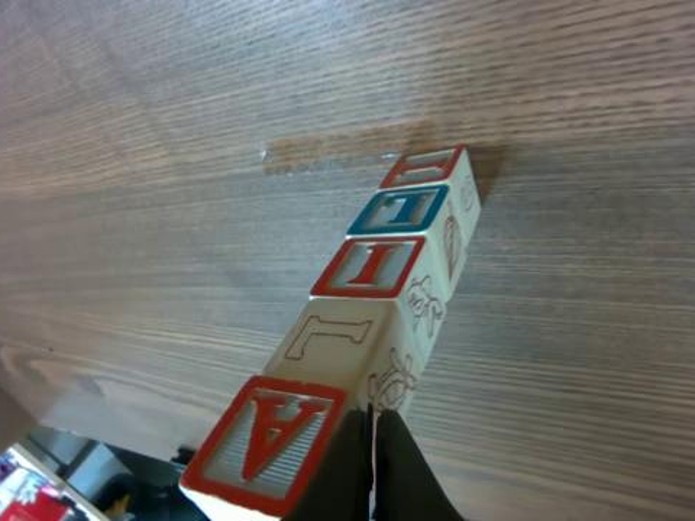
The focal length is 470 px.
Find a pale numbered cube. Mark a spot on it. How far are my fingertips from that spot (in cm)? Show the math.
Where the fingertips would meet: pixel (372, 432), depth ≈ 9.5 cm
Pale numbered cube: pixel (382, 268), depth ≈ 13.9 cm
Forward = object depth - fingertip depth = 13.9 - 9.5 = 4.4 cm
Right of the fingertips ≈ 0.3 cm
Down from the fingertips ≈ -3.2 cm
Distance = √(forward² + right² + down²) = √(4.4² + 0.3² + (-3.2)²) = 5.4 cm
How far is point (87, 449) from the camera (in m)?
1.903
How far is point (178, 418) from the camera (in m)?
0.503
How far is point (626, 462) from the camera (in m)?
0.272
